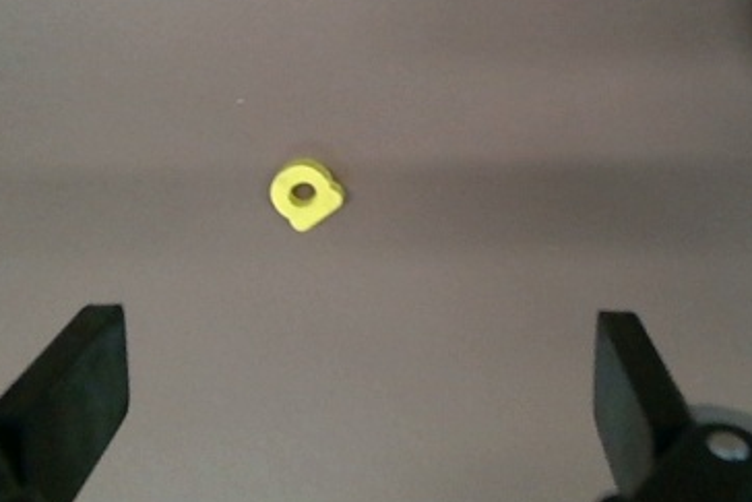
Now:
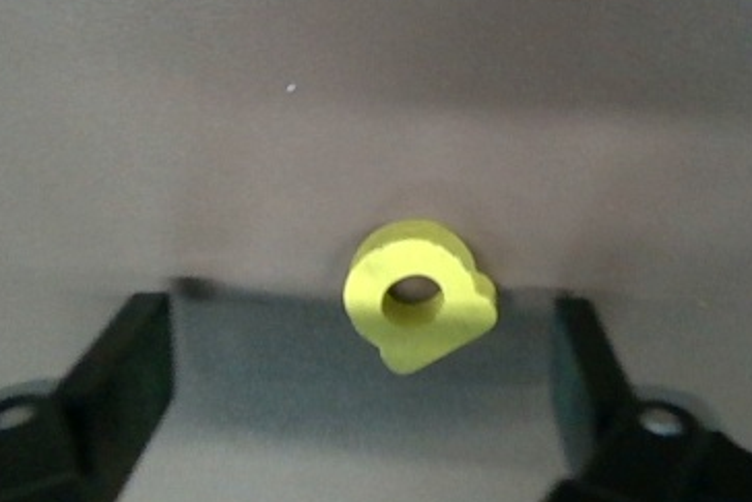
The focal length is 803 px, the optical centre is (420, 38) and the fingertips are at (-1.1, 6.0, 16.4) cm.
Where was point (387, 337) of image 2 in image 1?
[292, 213]
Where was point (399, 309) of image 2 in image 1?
[296, 199]
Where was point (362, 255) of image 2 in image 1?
[278, 174]
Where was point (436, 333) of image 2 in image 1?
[315, 210]
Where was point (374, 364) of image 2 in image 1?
[287, 226]
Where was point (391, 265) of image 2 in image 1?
[290, 178]
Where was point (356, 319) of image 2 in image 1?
[277, 205]
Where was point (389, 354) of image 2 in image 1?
[294, 221]
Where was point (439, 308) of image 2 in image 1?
[314, 198]
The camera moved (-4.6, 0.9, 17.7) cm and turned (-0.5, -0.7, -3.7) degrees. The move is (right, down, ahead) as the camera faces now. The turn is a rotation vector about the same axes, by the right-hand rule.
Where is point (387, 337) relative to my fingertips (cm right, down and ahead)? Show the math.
In image 1: (292, 213)
Lens distortion: small
With the camera's turn undone = (292, 213) rotated by (0.5, 0.7, 3.7) degrees = (292, 197)
Parallax in y = 197 - 337 = -140 px
Pixels from centre = 197 - 38 = 159 px
Depth = (focal length * move down - pixels from centre * move ahead) / parallax = (803 * 0.9 - 159 * 17.7) / (-140) = (722.7 - 2814.3) / (-140) = -2091.6 / (-140) = 14.9 cm
Right of the camera = (x - centre x) * depth / focal length = (387 - 420) * 14.9 / 803 = -0.6 cm
Down from the camera = (y - centre y) * depth / focal length = (337 - 38) * 14.9 / 803 = 5.5 cm
From the fingertips = (right, down, depth) - fingertips = (-0.6, 5.5, 14.9) - (-1.1, 6.0, 16.4) = (0.5, -0.5, -1.5) cm
Between the fingers? yes
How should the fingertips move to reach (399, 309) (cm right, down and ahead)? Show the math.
In image 1: (296, 199)
Lens distortion: small
With the camera's turn undone = (296, 199) rotated by (0.5, 0.7, 3.7) degrees = (296, 183)
Parallax in y = 183 - 309 = -126 px
Pixels from centre = 183 - 38 = 145 px
Depth = (focal length * move down - pixels from centre * move ahead) / parallax = (803 * 0.9 - 145 * 17.7) / (-126) = (722.7 - 2566.5) / (-126) = -1843.8 / (-126) = 14.6 cm
Right of the camera = (x - centre x) * depth / focal length = (399 - 420) * 14.6 / 803 = -0.4 cm
Down from the camera = (y - centre y) * depth / focal length = (309 - 38) * 14.6 / 803 = 4.9 cm
From the fingertips = (right, down, depth) - fingertips = (-0.4, 4.9, 14.6) - (-1.1, 6.0, 16.4) = (0.7, -1.1, -1.8) cm
Between the fingers? maybe
